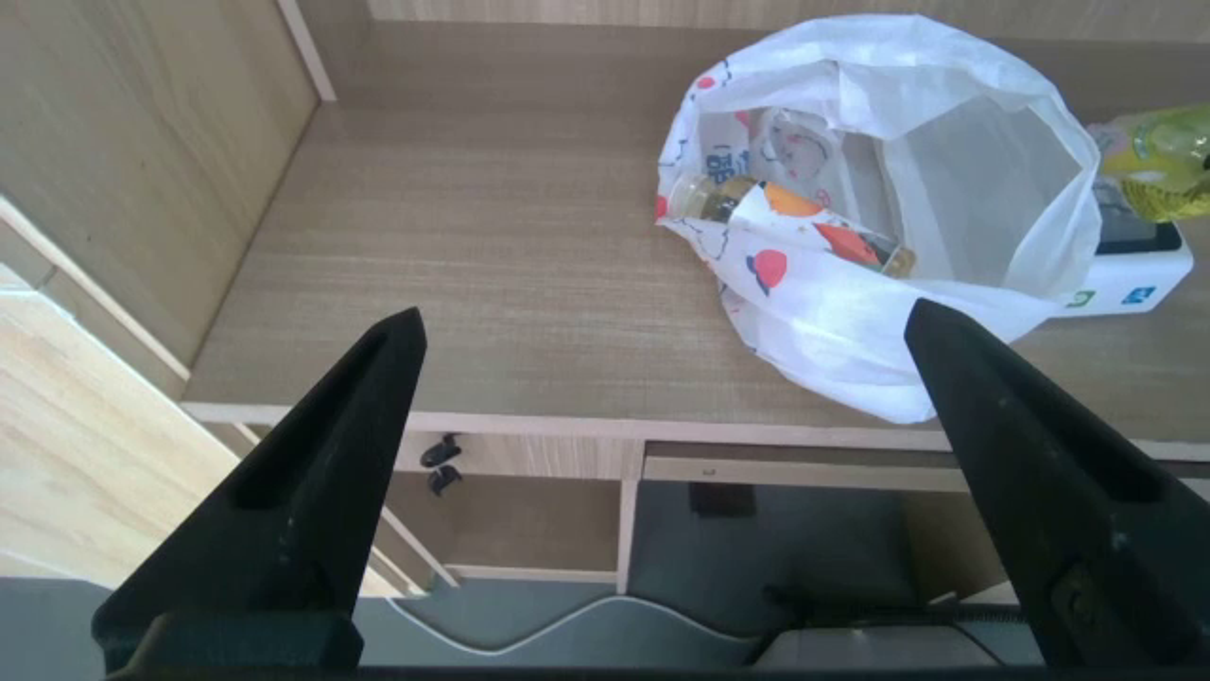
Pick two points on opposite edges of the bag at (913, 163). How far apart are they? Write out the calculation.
Physical size ≈ 26.0 cm
Edge pixels: (729, 319), (1028, 66)
Size in pixels = √((1028 - 729)² + (319 - 66)²) = 392 px
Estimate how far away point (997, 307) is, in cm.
35.6
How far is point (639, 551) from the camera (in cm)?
106.7
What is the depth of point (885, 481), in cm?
52.6
